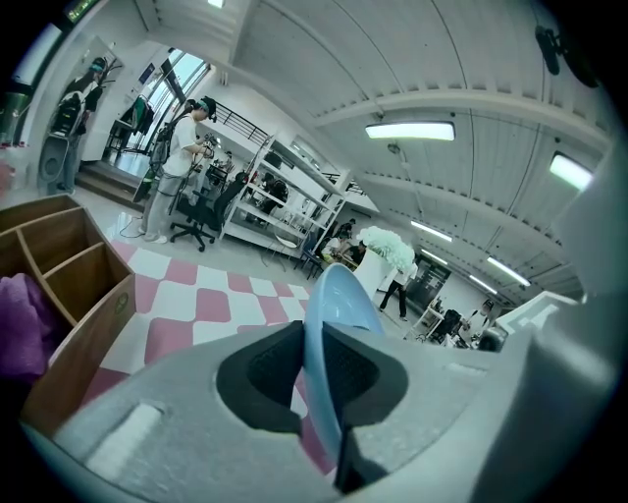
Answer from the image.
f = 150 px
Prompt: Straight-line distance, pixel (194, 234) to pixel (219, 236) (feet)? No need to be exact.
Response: approx. 2 ft

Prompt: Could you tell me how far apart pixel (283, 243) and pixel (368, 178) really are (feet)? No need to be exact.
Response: approx. 9 ft

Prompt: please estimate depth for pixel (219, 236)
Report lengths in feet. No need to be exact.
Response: approx. 7 ft

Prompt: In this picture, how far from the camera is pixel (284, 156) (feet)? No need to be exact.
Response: approx. 8 ft

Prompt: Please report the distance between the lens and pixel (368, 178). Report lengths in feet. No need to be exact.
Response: approx. 11 ft

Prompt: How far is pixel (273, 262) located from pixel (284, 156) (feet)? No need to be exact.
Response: approx. 7 ft

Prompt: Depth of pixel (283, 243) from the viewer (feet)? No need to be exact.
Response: approx. 8 ft

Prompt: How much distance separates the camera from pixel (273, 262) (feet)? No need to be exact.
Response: approx. 9 ft

